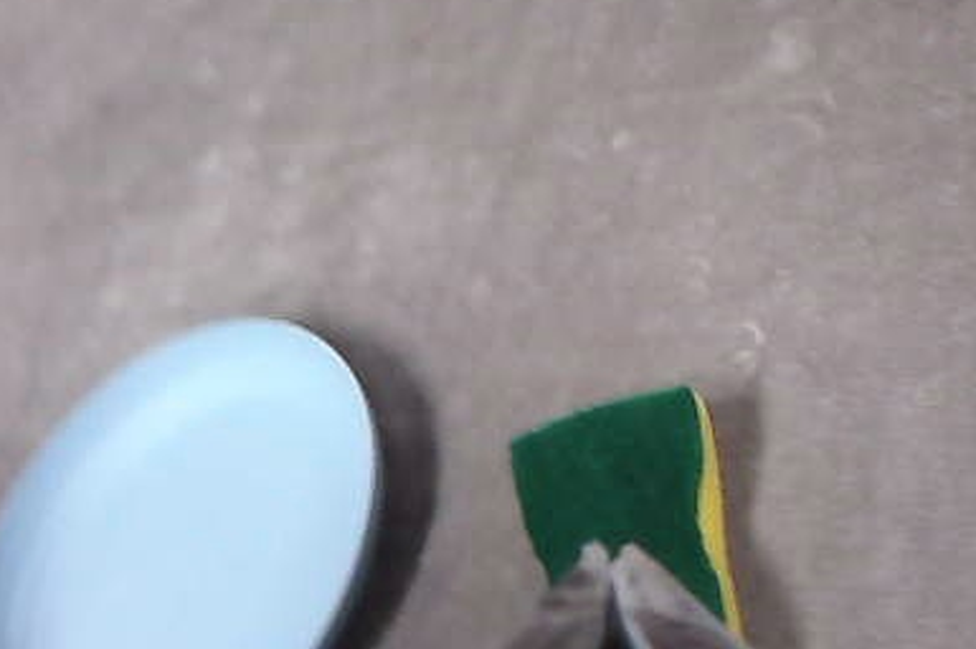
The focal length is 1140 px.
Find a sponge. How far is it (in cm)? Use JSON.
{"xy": [627, 477], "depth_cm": 36.0}
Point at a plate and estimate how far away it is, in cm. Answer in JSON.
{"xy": [168, 553], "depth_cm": 47.2}
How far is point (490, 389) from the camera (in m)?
0.45
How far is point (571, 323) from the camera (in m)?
0.44
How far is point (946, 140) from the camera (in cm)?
40.3
